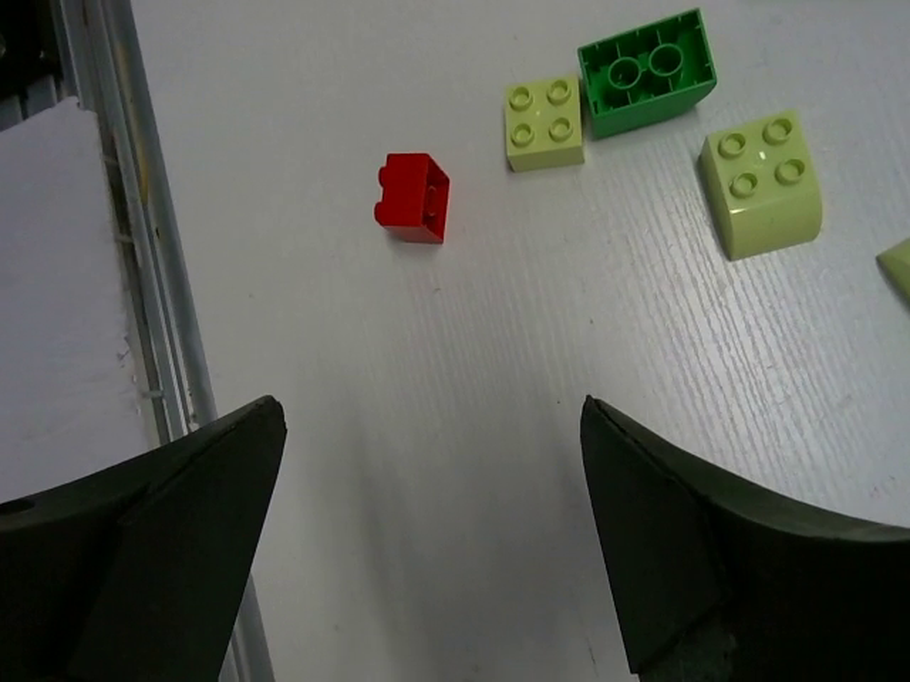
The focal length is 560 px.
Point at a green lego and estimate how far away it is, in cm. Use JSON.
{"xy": [646, 74], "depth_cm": 22.3}
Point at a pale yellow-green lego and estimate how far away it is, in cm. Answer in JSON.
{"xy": [762, 191], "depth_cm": 20.6}
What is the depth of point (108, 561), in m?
0.075
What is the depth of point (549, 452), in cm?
24.2
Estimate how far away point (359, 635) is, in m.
0.263
